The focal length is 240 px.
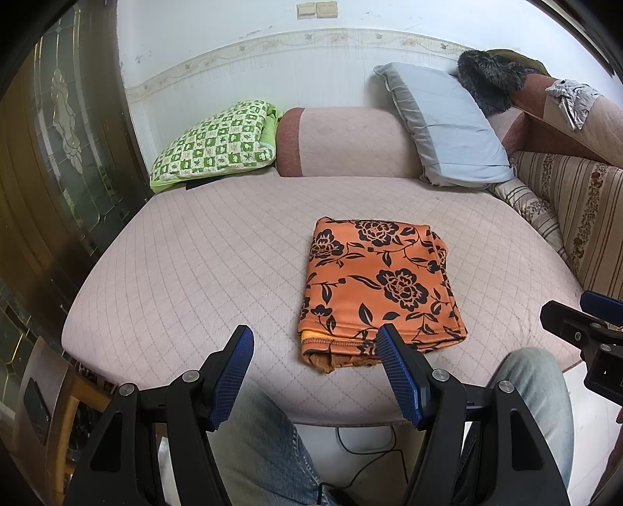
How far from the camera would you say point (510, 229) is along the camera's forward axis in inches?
20.46

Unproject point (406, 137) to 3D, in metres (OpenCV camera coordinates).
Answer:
(0.329, -0.456, 0.728)

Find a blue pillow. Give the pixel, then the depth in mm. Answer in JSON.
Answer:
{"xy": [448, 125], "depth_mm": 613}

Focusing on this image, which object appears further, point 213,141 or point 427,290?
point 213,141

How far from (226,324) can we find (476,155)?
2.834ft

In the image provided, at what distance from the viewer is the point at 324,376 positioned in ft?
1.03

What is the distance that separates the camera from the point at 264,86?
0.86m

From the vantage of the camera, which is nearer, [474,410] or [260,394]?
[474,410]

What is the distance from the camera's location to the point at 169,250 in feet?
1.76

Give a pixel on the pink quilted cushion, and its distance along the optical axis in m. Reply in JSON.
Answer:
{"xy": [203, 265], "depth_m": 0.487}

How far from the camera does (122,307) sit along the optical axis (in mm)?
407

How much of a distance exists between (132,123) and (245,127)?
82.9cm

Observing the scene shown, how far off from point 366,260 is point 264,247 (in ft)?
0.77

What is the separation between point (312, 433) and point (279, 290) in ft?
1.50

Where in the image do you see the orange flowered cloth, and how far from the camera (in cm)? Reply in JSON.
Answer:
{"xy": [380, 288], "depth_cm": 35.0}

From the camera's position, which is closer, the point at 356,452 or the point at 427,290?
the point at 427,290

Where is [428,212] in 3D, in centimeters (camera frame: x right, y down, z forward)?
(30.8, -14.1, 59.3)

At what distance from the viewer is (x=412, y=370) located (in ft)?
0.27

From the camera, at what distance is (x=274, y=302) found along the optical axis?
40.6cm

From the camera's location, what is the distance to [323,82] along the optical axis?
842 mm

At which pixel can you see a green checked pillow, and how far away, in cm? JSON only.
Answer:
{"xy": [212, 142], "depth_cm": 72.8}
